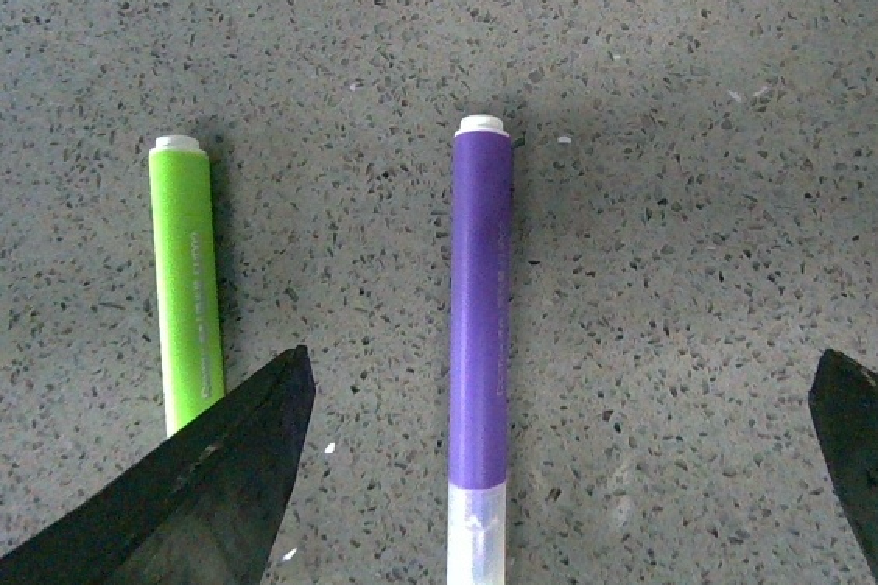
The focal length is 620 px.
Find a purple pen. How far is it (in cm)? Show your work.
Position in the image: (483, 145)
Endpoints: (452, 361), (506, 362)
Apparent span = √((506 - 452)² + (362 - 361)²) = 54 px
True span ≈ 1.4 cm
Depth = focal length · true span / apparent span = 620 · 1.4 / 54 = 16.1 cm
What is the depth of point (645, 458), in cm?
16.2
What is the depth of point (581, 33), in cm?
17.7
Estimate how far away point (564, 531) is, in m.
0.16
